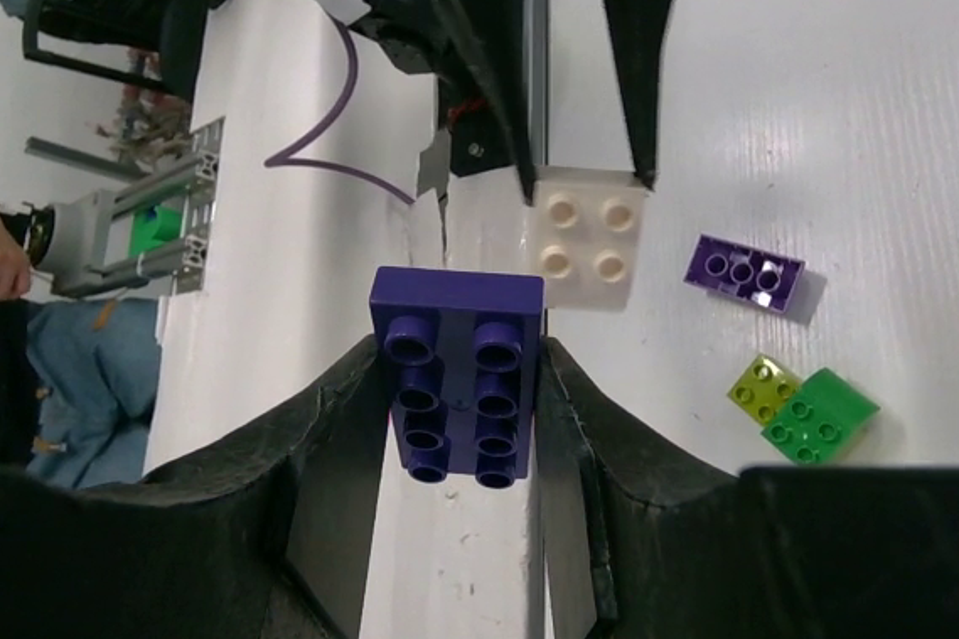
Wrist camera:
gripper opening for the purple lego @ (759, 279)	0.030 metres.
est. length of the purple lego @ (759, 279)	0.060 metres.
